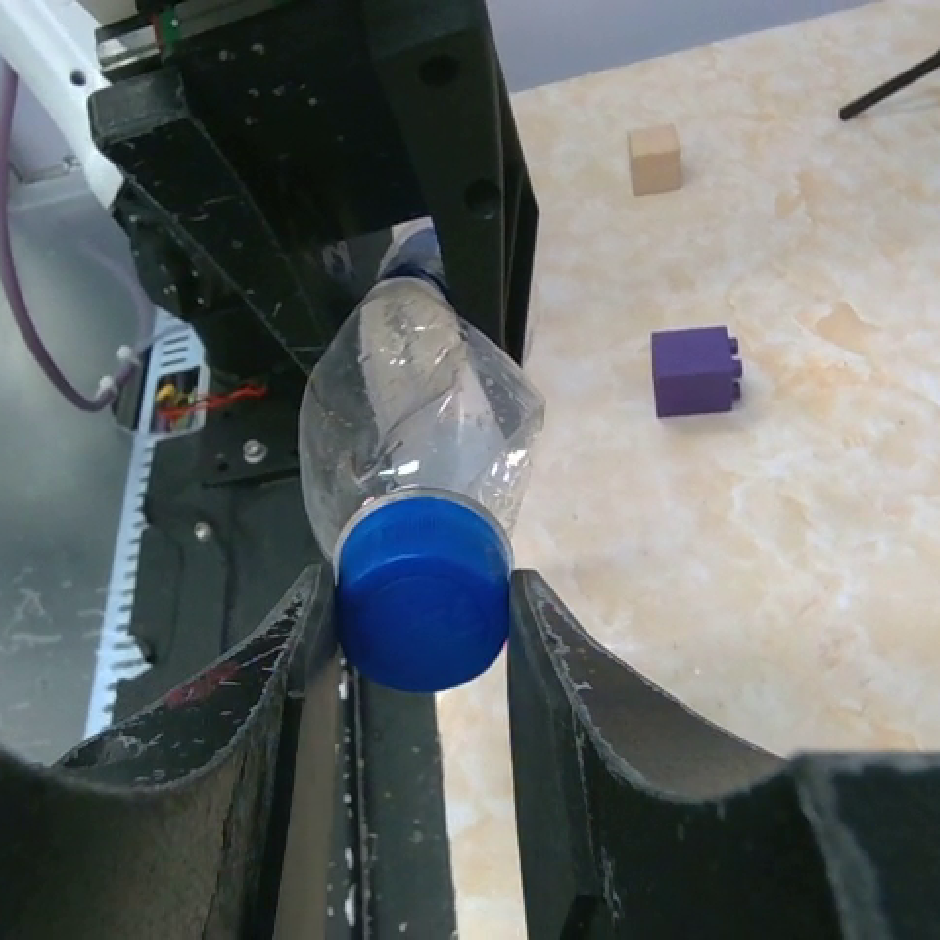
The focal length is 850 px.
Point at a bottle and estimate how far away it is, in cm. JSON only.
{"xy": [420, 422], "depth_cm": 16.2}
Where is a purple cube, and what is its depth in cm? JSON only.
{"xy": [698, 353], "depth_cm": 42.4}
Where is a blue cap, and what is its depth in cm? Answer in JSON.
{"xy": [420, 553], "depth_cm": 13.4}
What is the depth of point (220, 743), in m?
0.08
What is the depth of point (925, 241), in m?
0.48
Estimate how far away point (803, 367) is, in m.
0.45
